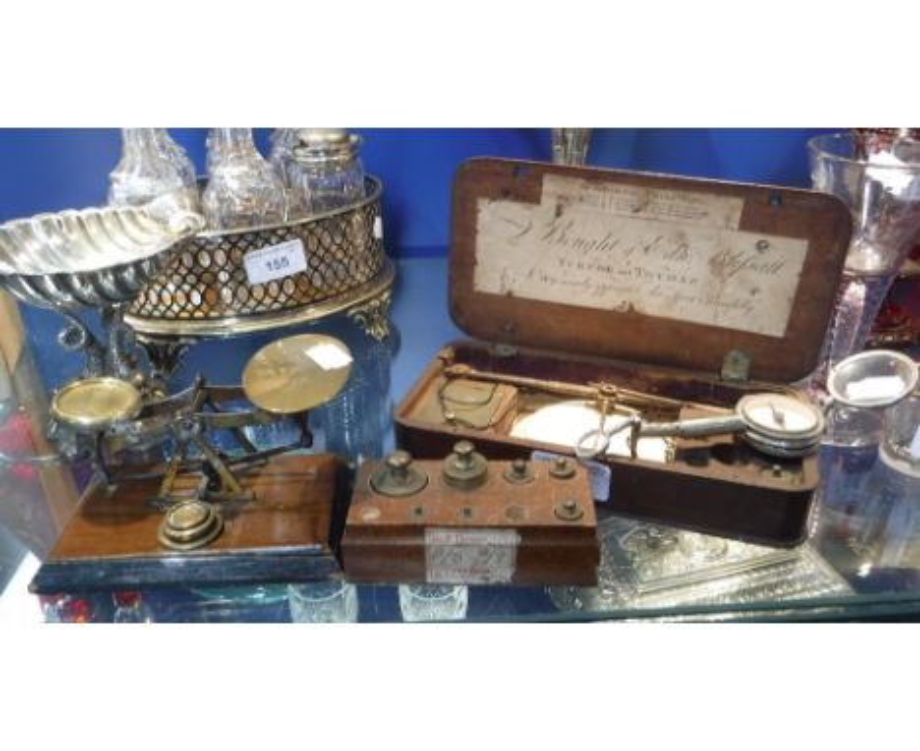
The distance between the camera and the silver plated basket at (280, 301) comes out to 671 mm.
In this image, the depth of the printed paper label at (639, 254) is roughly 634 mm.
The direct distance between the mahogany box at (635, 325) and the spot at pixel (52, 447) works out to 321 mm.
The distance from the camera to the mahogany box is 648 mm.
